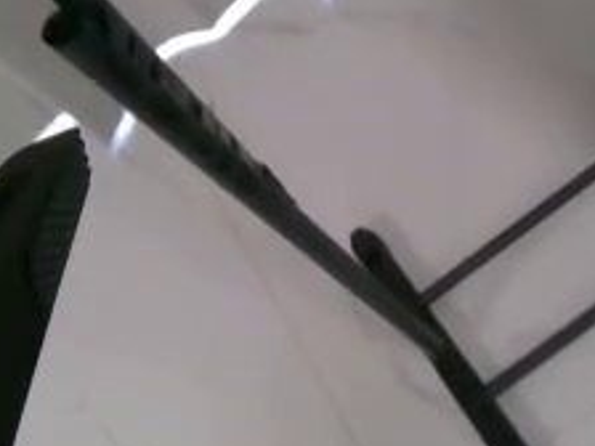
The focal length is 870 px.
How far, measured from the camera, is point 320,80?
1.278 metres

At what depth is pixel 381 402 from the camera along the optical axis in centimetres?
106.8

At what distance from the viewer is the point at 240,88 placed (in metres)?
1.330

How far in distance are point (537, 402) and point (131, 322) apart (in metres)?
0.576

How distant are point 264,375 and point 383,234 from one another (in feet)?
0.792

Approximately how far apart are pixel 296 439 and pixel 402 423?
13.8 cm

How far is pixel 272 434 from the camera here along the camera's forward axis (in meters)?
1.109

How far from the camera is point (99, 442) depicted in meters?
1.200

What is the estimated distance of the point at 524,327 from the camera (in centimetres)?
103.0

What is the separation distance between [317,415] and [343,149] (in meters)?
0.368

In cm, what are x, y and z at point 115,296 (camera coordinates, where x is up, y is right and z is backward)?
(-10.4, -26.2, -127.9)

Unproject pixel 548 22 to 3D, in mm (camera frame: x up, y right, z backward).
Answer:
(278, 348, -1165)

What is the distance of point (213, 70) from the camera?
1.364 meters

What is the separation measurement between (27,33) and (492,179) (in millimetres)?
667

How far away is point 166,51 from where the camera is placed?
1.387 m

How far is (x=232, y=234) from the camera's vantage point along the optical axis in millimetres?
1241

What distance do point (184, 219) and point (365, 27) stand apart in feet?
1.284

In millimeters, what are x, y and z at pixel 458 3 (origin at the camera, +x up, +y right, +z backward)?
(321, 236, -1235)
